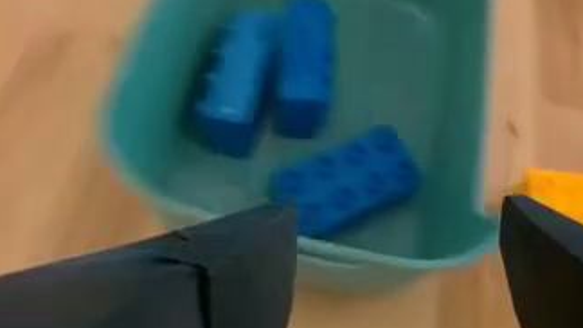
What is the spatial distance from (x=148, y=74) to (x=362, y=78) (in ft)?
0.416

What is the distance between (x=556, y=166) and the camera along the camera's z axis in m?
0.302

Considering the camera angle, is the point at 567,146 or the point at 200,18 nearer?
the point at 200,18

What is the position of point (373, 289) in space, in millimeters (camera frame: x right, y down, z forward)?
(35, 52, 246)

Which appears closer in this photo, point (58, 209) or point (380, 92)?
point (58, 209)

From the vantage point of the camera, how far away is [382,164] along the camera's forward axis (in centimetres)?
26.4

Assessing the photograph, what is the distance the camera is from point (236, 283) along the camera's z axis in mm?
73

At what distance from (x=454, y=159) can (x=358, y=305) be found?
3.07 inches

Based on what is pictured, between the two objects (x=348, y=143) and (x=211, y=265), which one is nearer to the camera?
(x=211, y=265)

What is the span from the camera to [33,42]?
304mm

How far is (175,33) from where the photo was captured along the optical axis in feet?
0.798

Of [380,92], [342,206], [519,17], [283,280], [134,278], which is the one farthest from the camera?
[519,17]

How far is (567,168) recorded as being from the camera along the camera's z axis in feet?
0.992

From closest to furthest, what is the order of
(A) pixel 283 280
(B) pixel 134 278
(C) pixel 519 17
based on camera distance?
1. (B) pixel 134 278
2. (A) pixel 283 280
3. (C) pixel 519 17

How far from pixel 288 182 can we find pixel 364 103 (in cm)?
7.2

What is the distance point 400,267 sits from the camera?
0.608 ft

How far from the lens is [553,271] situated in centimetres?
8.1

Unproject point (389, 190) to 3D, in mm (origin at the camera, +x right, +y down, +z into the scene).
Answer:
(44, 12, 260)

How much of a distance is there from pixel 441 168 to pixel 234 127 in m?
0.100

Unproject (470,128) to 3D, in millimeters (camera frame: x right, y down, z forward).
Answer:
(80, -16, 254)

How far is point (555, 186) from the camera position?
0.272m

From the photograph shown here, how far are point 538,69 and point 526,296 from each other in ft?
0.909

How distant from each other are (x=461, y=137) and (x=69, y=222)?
0.177 meters
